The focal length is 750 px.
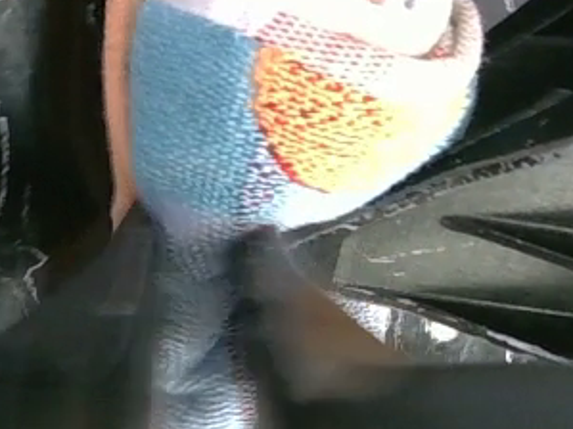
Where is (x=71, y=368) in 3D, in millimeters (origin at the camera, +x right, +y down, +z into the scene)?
(-20, 15, 71)

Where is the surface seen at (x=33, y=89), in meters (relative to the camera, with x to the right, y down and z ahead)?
(-0.046, -0.023, 0.132)

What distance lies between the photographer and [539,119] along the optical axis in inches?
5.32

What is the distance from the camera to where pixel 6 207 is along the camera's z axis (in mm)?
136

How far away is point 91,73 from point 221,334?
55mm

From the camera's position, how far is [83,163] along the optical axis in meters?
0.145

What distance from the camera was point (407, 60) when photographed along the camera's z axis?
0.374 feet

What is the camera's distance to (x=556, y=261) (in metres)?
0.147

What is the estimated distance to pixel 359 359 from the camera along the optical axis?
7.9cm

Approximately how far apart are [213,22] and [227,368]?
6.7cm

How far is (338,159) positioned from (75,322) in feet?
0.169

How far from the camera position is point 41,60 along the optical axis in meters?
0.131

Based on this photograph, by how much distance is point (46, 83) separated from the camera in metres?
0.133

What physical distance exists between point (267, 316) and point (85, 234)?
0.230ft

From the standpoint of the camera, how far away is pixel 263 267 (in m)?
0.111

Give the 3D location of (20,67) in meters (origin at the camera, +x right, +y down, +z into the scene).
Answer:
(-0.048, -0.026, 0.128)

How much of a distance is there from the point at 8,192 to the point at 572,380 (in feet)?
0.391
